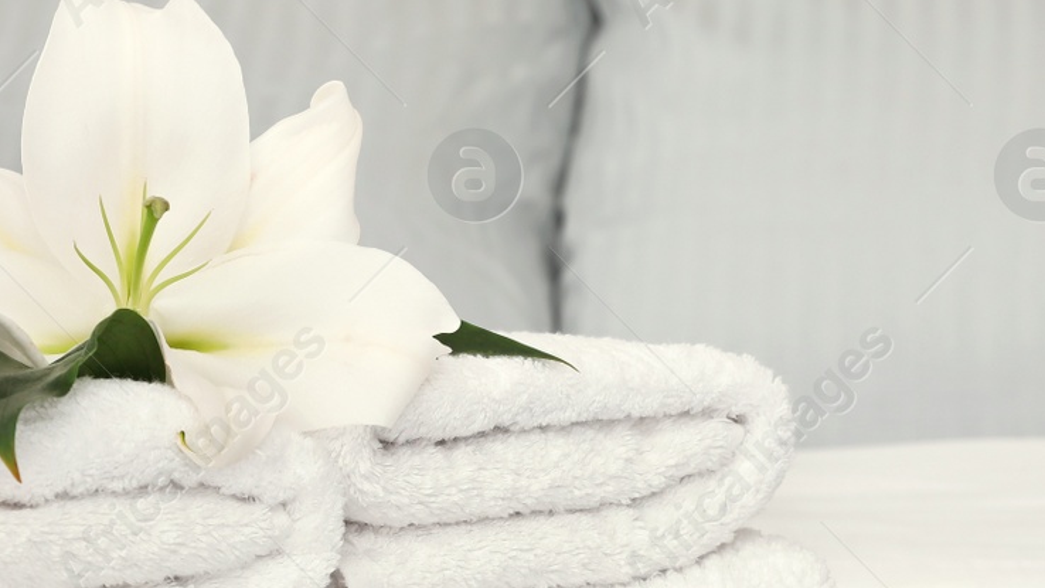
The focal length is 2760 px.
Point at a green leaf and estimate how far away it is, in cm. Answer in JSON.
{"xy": [30, 383], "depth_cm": 72.7}
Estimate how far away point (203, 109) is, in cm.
79.4
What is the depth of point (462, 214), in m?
1.543
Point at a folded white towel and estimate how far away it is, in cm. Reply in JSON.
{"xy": [558, 471], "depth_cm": 83.6}
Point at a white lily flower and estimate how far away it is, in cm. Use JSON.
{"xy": [139, 230], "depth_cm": 79.0}
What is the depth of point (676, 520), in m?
0.867
